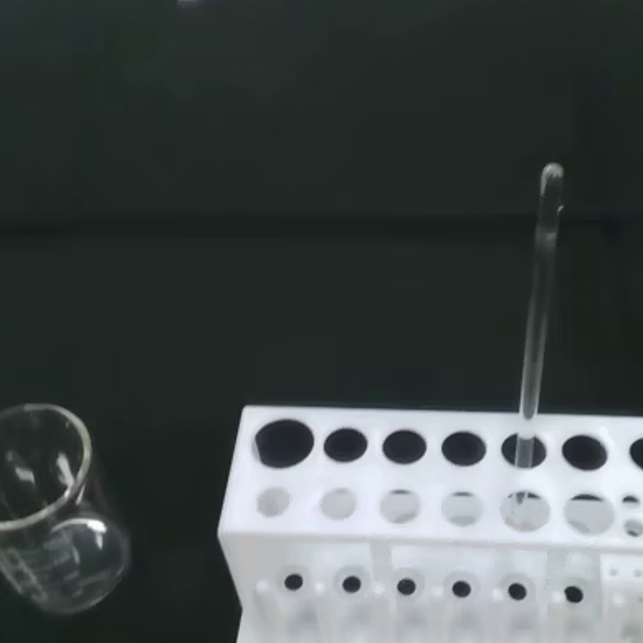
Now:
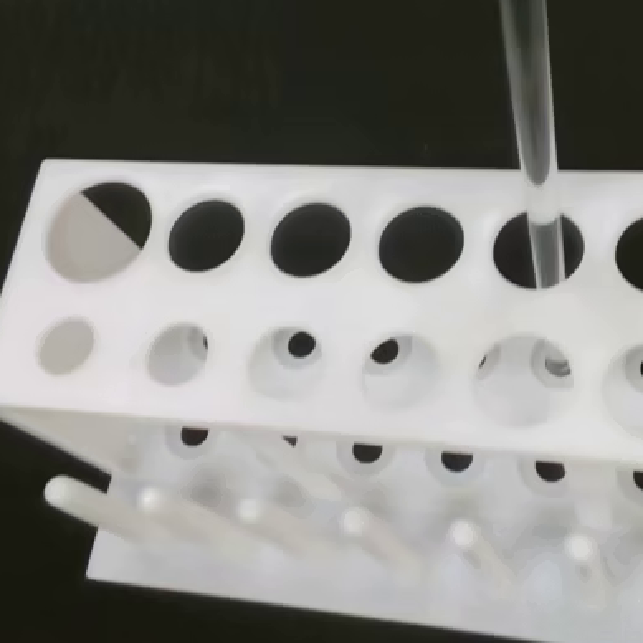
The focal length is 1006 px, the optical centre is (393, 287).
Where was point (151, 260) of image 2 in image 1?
[316, 457]
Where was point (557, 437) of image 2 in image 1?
[546, 535]
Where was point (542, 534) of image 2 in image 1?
[517, 629]
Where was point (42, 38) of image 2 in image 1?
[162, 344]
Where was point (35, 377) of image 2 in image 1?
[258, 518]
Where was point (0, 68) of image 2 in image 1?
[135, 362]
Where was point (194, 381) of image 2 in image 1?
[351, 517]
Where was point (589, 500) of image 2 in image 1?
[542, 608]
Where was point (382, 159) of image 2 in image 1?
hidden
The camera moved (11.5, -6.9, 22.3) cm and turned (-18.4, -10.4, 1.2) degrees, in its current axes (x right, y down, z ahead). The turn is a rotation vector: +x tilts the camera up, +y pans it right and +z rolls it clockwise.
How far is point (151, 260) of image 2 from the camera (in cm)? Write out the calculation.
Same point in image 1: (316, 457)
Lens distortion: small
Without the rotation = (316, 457) rotated by (18.4, 10.4, -1.2) degrees = (501, 130)
Parallax in x = 501 - 151 = 350 px
Pixels from centre = 501 - 393 = 108 px
Depth = (focal length · move right - pixels from centre · move ahead) / parallax = (1006 · 11.5 - 108 · 22.3) / 350 = (11569 - 2408.4) / 350 = 9160.6 / 350 = 26.2 cm
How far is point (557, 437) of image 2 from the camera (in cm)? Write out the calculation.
Same point in image 1: (546, 535)
Lens distortion: small
Without the rotation = (546, 535) rotated by (18.4, 10.4, -1.2) degrees = (737, 204)
Parallax in y = 204 - 437 = -233 px
Pixels from centre = 204 - 287 = -83 px
Depth = (focal length · move down - pixels from centre · move ahead) / parallax = (1006 · (-6.9) - (-83) · 22.3) / (-233) = (-6941.4 - (-1850.9)) / (-233) = -5090.5 / (-233) = 21.8 cm
